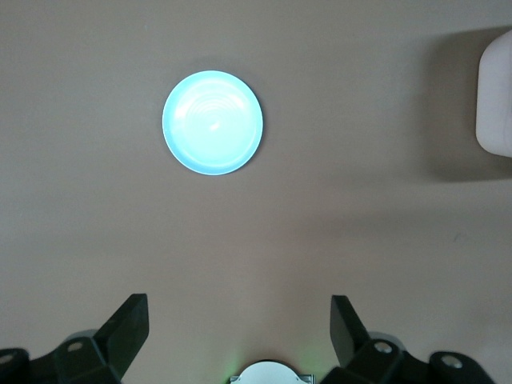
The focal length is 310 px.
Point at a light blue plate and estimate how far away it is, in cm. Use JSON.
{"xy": [212, 118], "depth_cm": 57.4}
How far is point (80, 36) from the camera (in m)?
0.567
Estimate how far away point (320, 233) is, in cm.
60.8
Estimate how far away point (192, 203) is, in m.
0.616
